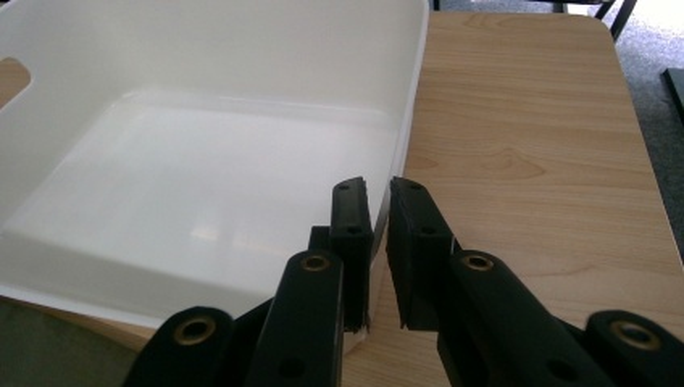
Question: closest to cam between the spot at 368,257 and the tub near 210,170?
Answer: the spot at 368,257

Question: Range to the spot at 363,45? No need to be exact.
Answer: 23cm

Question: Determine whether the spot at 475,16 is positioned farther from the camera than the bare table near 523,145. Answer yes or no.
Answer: yes

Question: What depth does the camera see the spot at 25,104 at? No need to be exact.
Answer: 24cm

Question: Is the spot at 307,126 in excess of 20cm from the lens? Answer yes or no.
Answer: yes

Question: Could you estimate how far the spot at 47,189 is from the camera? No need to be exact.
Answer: 26cm

